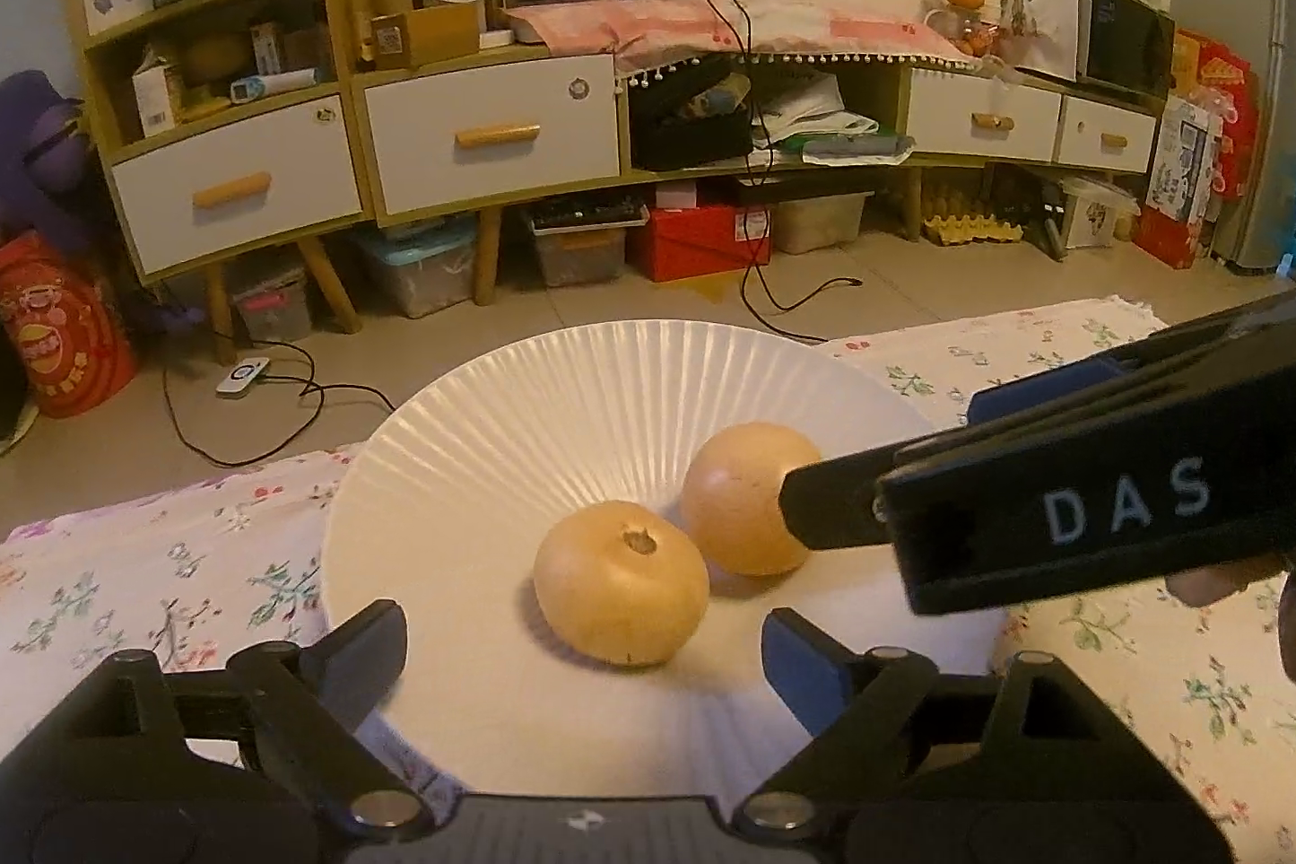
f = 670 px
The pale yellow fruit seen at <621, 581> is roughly 5 centimeters across.
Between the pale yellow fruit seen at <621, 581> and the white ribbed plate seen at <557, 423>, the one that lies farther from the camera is the white ribbed plate.
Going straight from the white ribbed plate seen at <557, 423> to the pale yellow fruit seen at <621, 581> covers 10 centimeters.
